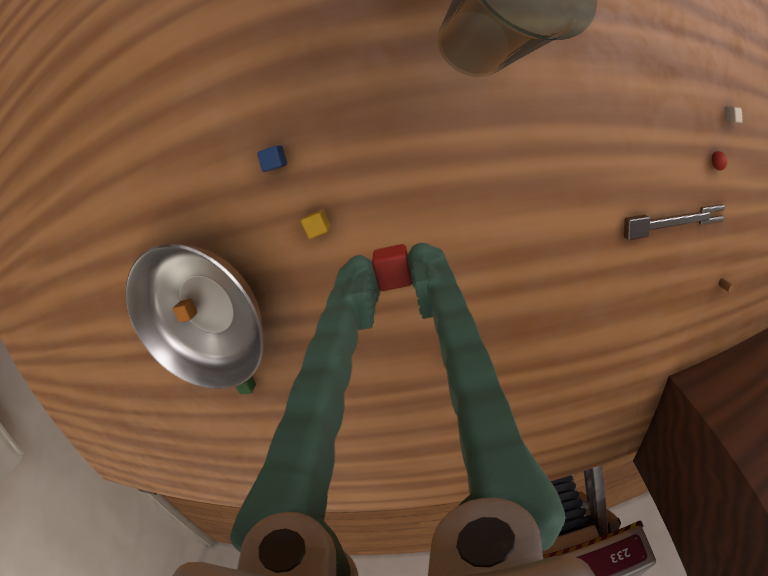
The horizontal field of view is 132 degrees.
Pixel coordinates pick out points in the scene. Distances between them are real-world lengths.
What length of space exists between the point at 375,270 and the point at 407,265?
0.64 inches

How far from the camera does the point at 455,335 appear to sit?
0.10 meters

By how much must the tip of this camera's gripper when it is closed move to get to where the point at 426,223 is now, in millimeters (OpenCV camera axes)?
(31, -47, 105)

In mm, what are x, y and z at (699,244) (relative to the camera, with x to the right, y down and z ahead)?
(375, -52, 269)

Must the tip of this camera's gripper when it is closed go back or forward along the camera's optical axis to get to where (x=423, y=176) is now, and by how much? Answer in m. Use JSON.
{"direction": "forward", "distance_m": 0.088}

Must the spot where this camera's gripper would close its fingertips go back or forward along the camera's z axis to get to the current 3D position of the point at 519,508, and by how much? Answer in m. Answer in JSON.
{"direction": "back", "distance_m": 0.129}

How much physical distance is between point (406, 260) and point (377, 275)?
16mm

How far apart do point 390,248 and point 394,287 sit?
2.1 centimetres

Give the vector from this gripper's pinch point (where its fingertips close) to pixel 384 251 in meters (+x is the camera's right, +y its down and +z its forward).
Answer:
(-0.005, -0.011, -0.001)

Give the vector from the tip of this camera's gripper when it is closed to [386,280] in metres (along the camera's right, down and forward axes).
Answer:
(-0.004, 0.004, -0.004)

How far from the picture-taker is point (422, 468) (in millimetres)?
426

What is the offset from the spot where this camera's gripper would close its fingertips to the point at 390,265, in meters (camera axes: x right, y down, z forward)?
(-0.002, -0.004, -0.008)

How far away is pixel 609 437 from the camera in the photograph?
407 millimetres

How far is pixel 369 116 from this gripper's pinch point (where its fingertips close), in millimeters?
146

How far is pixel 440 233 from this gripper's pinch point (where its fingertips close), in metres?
0.12

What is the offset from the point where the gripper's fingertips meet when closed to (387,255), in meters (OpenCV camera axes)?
(-0.003, -0.009, -0.006)

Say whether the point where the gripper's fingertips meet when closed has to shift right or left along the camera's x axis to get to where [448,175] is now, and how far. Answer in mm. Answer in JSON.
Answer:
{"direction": "right", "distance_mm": 48}

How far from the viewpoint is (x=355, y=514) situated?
1.91m

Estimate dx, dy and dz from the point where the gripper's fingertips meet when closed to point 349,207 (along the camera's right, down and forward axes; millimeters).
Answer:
(-34, -60, 101)

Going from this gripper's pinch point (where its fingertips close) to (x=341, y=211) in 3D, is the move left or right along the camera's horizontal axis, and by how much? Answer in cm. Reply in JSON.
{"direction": "left", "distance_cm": 4.1}
